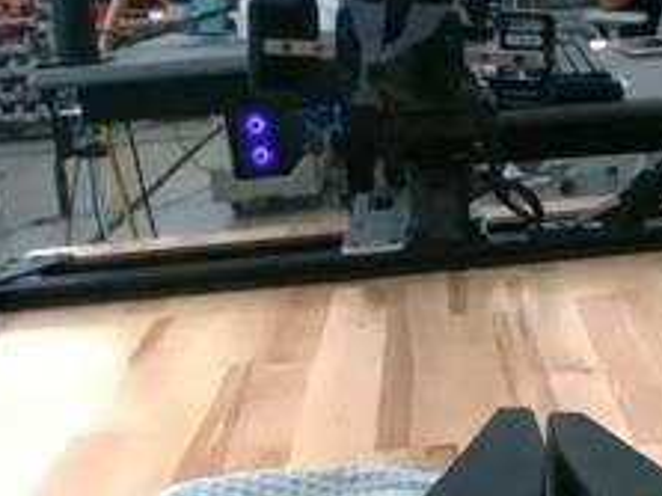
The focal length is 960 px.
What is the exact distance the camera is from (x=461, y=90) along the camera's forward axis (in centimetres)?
68.2

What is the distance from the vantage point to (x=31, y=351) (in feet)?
2.325

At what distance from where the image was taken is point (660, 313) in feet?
2.046

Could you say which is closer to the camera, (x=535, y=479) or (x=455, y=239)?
(x=535, y=479)

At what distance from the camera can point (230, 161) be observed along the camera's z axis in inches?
138.55

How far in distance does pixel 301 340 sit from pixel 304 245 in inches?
6.37

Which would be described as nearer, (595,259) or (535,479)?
(535,479)

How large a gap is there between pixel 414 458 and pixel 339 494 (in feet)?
0.242

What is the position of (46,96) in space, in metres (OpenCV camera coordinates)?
(-0.319, -0.172, 1.152)

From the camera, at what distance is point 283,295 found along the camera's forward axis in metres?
0.751

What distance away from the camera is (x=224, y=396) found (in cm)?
60.0

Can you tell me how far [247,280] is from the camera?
0.780 metres

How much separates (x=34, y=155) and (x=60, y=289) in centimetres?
360.5

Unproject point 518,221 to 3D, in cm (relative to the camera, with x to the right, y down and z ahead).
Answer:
(15.4, -2.2, 77.5)

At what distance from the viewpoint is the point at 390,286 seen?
73.5 cm

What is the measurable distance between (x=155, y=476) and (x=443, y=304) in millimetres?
255

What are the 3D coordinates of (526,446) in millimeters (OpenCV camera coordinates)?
(19, 19, 91)

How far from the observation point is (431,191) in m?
0.771

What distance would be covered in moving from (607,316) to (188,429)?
281 mm

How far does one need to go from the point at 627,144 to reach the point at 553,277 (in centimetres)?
32.0
